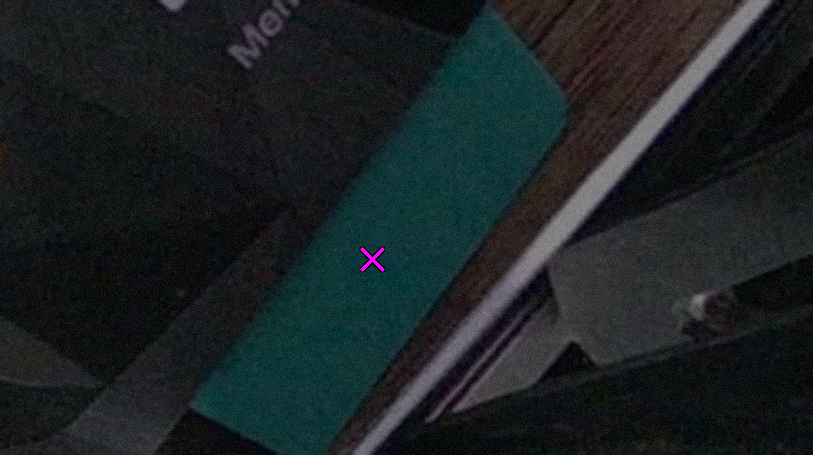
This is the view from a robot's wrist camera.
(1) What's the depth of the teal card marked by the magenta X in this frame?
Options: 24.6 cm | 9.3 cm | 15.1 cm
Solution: 9.3 cm
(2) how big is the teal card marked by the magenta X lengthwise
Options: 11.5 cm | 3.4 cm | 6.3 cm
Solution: 3.4 cm
